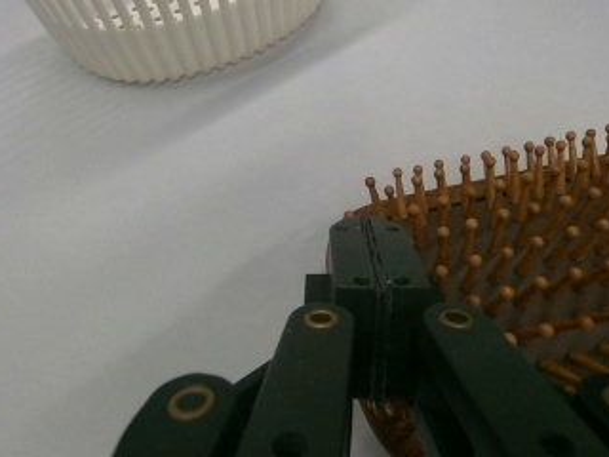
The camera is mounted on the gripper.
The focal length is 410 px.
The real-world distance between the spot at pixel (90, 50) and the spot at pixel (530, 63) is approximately 0.20 m.
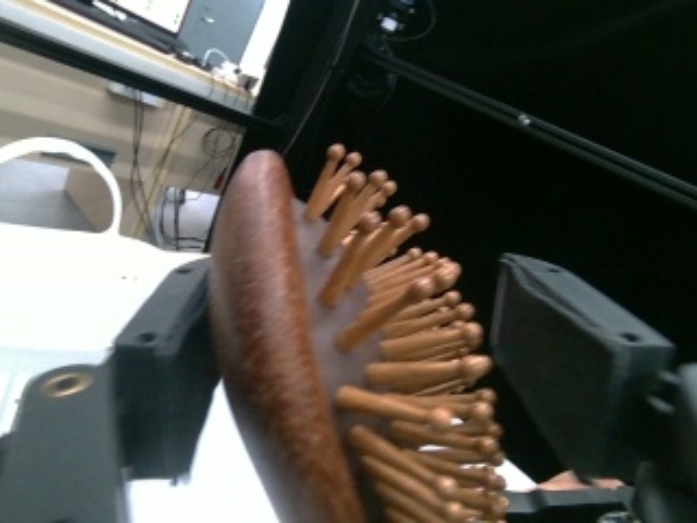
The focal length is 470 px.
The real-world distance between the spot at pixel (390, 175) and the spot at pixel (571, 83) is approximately 0.55 m.
